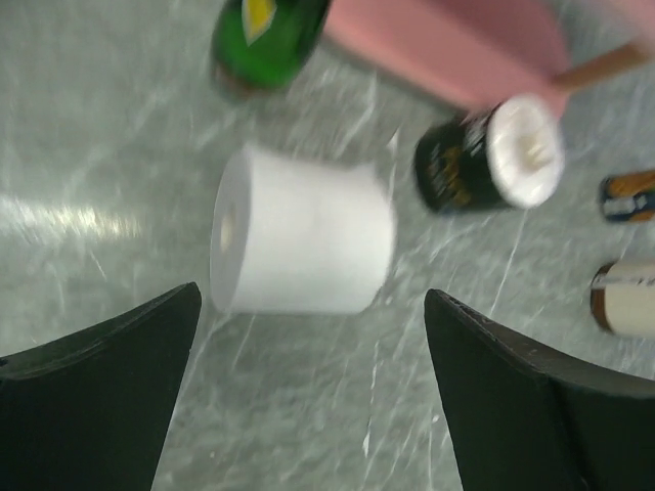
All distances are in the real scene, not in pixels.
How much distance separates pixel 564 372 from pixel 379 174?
0.347 meters

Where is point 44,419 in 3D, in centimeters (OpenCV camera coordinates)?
(-4.9, 3.0, 6.9)

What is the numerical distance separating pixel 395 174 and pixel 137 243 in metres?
0.253

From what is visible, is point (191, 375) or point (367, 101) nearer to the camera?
point (191, 375)

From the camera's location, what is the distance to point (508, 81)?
1.506ft

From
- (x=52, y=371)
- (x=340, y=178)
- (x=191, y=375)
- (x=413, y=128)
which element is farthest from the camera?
(x=413, y=128)

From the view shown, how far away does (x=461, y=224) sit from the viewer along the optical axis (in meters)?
0.454

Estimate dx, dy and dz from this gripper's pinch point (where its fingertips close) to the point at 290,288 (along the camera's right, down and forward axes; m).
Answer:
(-0.017, 0.008, 0.105)

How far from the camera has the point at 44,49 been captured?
0.916 ft

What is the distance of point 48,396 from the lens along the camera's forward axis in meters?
0.070

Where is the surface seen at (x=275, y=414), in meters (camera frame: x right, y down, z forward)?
(-0.044, 0.145, 0.347)

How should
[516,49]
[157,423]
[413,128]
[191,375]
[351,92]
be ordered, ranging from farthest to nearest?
[516,49] → [413,128] → [351,92] → [191,375] → [157,423]

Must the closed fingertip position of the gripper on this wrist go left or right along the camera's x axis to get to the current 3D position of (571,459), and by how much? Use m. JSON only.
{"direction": "right", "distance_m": 0.044}

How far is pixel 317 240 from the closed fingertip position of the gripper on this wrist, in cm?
10.1

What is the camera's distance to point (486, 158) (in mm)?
339

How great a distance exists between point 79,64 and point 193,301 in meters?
0.244

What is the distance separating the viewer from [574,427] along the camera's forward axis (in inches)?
2.31

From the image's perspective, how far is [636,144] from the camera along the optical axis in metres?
0.639

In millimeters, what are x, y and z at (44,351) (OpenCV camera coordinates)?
(-60, 22, 85)

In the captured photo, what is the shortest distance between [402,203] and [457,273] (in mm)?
107

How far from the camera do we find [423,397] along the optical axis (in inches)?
16.57

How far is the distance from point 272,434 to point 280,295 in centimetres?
16.0

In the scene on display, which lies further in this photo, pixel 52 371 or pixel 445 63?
pixel 445 63

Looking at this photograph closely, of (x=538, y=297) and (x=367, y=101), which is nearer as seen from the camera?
(x=367, y=101)

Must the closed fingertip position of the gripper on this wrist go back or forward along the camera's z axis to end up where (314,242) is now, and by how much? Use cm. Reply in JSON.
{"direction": "forward", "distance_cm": 9.8}

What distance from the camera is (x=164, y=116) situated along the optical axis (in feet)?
1.029

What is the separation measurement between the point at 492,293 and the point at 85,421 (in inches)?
18.28
